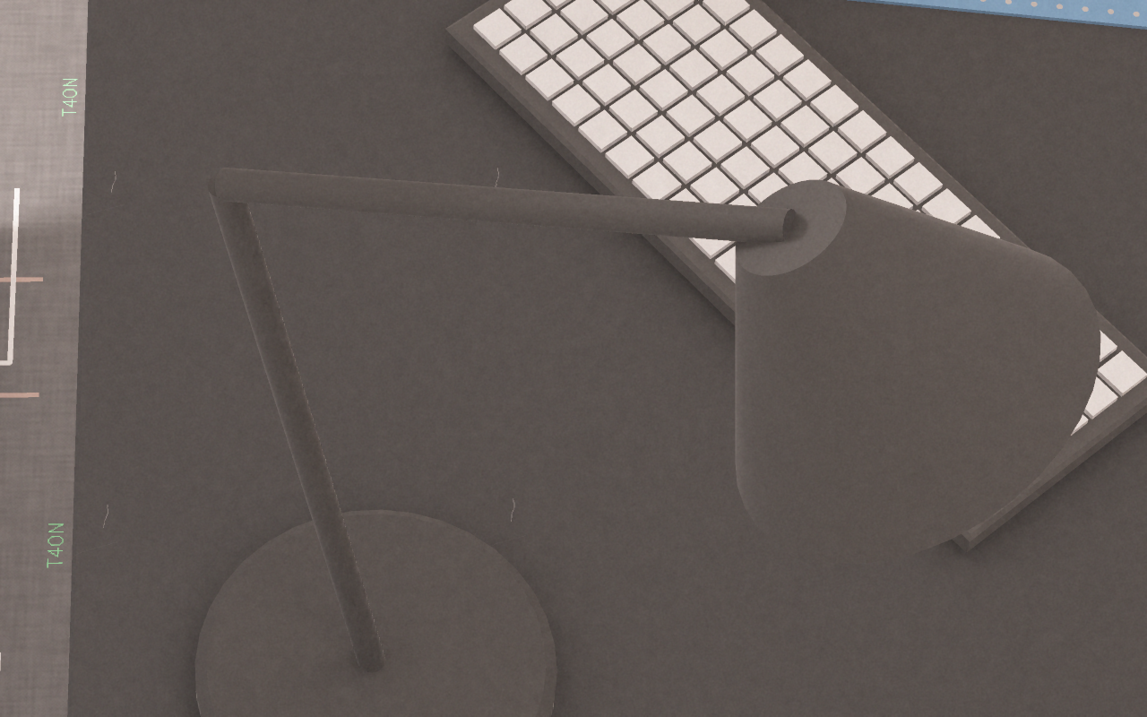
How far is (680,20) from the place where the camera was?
5.505 ft

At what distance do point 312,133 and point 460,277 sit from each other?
10.5 centimetres

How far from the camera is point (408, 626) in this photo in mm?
1499

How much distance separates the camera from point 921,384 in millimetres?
1122

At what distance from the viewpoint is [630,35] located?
5.496 feet

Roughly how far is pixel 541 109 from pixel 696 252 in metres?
0.10

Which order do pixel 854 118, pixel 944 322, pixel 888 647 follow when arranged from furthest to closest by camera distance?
1. pixel 854 118
2. pixel 888 647
3. pixel 944 322

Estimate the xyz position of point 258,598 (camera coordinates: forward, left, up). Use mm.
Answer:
(1502, 134, -102)

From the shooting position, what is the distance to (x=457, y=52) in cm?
167.7

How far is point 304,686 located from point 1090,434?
37.0 centimetres

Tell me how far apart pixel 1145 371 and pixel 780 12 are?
0.861 feet

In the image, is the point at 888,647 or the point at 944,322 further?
the point at 888,647

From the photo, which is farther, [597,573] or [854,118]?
[854,118]

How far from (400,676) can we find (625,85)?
32.7 cm

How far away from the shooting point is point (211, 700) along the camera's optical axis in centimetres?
147.6

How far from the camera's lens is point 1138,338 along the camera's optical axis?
1.62 metres

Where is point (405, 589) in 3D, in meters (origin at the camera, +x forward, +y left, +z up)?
(1.509, 0.072, -0.099)

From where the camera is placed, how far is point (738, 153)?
1.64 m

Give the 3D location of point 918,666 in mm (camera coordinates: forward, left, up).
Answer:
(1523, -149, -133)

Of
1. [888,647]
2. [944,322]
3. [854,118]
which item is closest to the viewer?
[944,322]

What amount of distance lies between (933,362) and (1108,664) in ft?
1.46

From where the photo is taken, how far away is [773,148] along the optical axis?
64.61 inches
